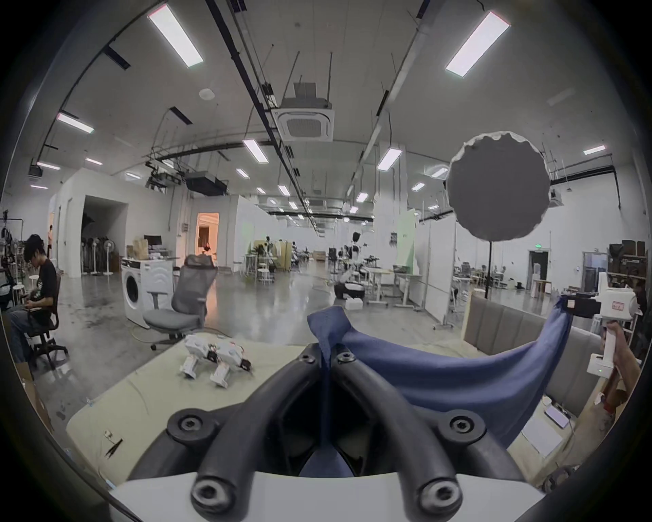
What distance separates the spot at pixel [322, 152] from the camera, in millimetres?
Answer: 6670 millimetres
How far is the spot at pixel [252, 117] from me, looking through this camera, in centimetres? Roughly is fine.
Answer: 436 centimetres
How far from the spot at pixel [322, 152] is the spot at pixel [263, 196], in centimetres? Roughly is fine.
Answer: 301 centimetres
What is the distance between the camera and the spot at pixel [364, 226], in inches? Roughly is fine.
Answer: 298 inches
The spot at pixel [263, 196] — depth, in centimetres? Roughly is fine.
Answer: 746 centimetres
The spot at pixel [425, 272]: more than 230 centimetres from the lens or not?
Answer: yes
